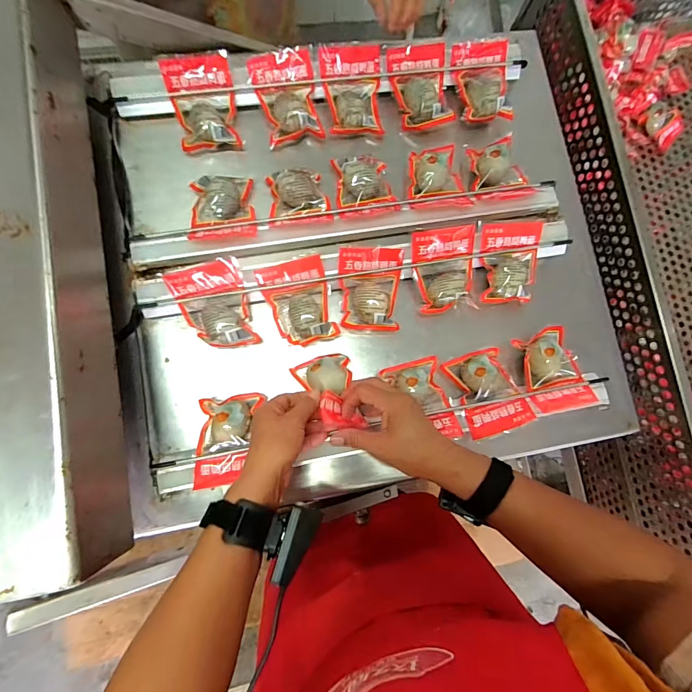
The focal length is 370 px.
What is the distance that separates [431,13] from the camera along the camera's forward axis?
143.3cm

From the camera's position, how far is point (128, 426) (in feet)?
1.619

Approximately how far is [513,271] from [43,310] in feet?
1.772

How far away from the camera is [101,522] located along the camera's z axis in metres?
0.374

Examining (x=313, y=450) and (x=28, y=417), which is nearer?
(x=28, y=417)

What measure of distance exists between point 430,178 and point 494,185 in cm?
10.8

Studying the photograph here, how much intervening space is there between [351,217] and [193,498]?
428 millimetres

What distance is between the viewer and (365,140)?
0.587 metres

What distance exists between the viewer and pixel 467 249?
520mm

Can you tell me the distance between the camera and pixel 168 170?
55.9 cm

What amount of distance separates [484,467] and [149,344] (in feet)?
1.447

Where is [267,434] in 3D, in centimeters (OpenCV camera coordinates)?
(-7.5, 8.8, 36.6)

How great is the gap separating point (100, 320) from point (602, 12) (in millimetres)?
1076

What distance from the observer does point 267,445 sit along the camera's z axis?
36.1 cm

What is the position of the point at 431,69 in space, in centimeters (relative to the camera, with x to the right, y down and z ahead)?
(13.0, -41.1, 57.3)

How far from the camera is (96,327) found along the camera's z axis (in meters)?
0.424

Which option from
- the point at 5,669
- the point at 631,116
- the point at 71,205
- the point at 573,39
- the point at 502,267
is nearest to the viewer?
the point at 71,205

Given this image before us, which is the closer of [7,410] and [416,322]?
[7,410]

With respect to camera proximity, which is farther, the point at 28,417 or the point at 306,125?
the point at 306,125

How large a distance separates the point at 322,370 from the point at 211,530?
21.8cm

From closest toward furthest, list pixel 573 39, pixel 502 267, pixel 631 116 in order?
pixel 502 267, pixel 573 39, pixel 631 116

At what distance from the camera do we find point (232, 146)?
0.563 m

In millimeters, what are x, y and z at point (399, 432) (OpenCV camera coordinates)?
(56, 89, 379)
